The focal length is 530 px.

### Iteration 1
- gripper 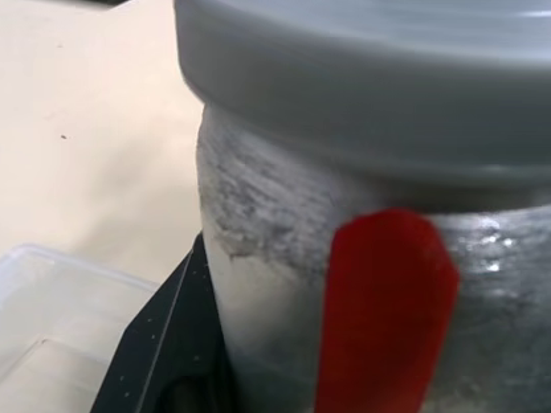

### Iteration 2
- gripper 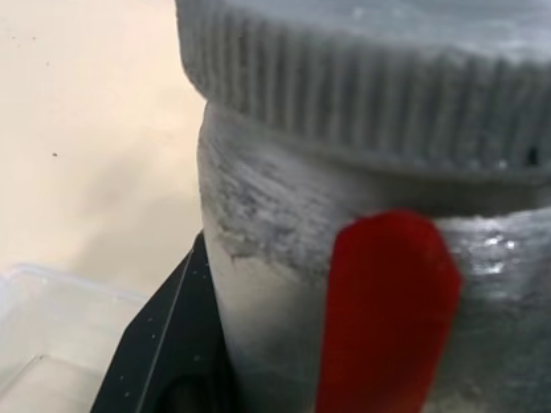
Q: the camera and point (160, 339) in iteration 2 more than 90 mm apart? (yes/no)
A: No
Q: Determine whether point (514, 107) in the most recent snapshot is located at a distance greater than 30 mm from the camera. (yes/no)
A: Yes

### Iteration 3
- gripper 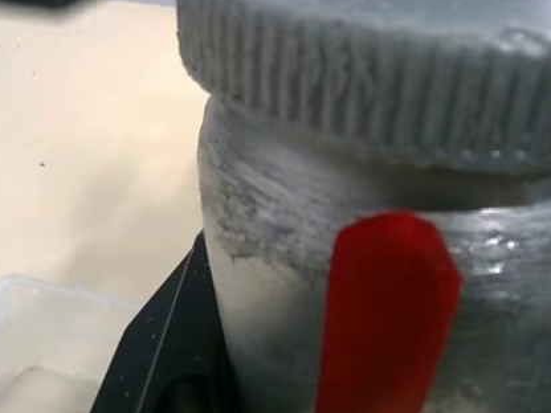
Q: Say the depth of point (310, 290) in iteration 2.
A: 55 mm
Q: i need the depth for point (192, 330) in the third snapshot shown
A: 66 mm
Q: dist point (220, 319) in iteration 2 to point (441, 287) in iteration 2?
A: 28 mm
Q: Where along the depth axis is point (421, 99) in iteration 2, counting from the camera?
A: 45 mm
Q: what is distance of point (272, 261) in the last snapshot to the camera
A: 55 mm
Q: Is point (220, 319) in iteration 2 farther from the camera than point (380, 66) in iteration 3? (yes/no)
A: Yes
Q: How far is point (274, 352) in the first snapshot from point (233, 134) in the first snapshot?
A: 24 mm
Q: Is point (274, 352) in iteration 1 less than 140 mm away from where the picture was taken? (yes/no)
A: Yes
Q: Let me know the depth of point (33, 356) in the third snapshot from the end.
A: 208 mm
